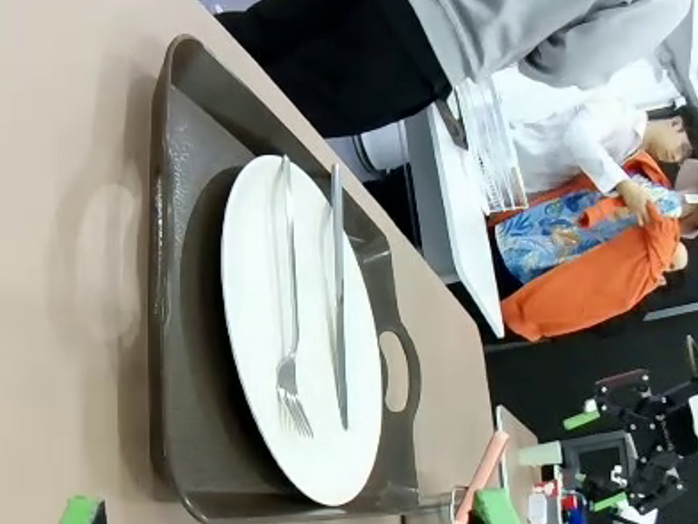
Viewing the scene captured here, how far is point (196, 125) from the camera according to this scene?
1.332ft

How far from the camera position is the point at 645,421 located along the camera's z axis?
2.000 ft

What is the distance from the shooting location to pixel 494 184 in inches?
73.66

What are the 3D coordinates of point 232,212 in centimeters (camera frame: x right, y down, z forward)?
(-7.1, -3.0, 39.0)

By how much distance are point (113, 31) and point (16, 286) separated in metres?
0.184

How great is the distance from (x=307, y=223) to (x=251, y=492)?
0.215 m

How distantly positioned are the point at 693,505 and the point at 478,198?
146.58 inches

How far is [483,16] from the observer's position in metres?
1.015

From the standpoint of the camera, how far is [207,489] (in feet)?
1.071

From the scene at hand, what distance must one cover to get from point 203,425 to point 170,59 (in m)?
0.214

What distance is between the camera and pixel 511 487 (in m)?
2.105

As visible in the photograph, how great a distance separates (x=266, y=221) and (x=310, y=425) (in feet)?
0.470

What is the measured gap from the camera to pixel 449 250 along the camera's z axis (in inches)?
56.58

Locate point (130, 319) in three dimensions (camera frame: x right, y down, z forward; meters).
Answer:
(-0.109, 0.028, 0.311)

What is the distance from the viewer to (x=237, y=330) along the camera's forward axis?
0.363 metres

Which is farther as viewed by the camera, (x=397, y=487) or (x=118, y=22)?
(x=397, y=487)

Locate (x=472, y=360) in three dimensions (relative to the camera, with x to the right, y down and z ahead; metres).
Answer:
(0.232, 0.180, 1.179)

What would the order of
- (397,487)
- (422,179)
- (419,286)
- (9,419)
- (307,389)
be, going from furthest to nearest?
1. (422,179)
2. (419,286)
3. (397,487)
4. (307,389)
5. (9,419)

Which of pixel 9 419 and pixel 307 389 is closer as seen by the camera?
pixel 9 419

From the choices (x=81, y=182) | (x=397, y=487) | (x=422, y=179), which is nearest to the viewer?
(x=81, y=182)

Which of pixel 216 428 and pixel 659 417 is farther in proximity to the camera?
pixel 659 417

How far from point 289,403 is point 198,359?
0.088m

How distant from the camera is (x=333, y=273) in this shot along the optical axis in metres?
0.527
